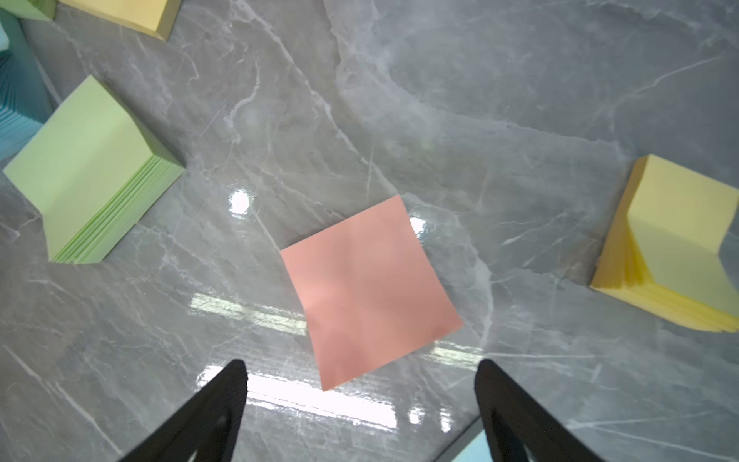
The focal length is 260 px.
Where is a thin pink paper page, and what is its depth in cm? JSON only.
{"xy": [378, 307], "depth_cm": 15.2}
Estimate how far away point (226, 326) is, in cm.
15.9
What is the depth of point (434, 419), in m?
0.153
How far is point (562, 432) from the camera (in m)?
0.062
